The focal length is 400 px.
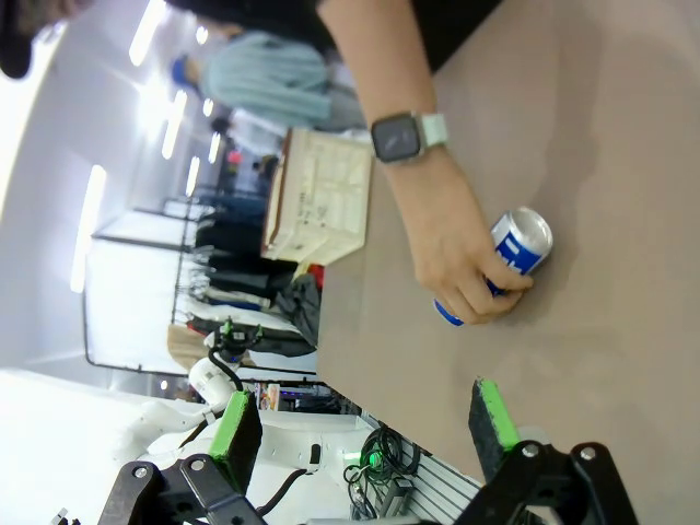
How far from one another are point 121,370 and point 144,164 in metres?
1.964

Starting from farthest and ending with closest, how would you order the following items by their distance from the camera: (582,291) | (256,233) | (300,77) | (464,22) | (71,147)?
(71,147) > (256,233) > (300,77) > (464,22) > (582,291)

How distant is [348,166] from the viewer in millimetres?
899

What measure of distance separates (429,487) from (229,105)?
1.791 meters

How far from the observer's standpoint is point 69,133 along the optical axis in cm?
227.7

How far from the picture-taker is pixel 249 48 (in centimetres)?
172.0

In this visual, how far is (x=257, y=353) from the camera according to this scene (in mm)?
2213

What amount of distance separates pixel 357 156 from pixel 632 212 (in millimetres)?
716

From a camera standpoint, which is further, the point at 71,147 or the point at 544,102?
the point at 71,147

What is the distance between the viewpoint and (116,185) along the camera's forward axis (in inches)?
121.96

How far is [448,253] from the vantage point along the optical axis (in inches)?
13.94

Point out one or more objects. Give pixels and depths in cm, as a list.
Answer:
- can (521,249): 33.7 cm

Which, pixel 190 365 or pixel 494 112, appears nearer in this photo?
pixel 494 112

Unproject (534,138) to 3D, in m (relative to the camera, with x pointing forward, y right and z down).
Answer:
(0.385, 0.197, -0.142)

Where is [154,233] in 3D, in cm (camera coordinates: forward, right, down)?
(233.8, -126.0, -23.2)

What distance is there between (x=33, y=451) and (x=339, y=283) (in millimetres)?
1673

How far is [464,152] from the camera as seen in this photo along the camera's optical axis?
0.529 m

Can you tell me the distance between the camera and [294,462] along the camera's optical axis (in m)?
0.910
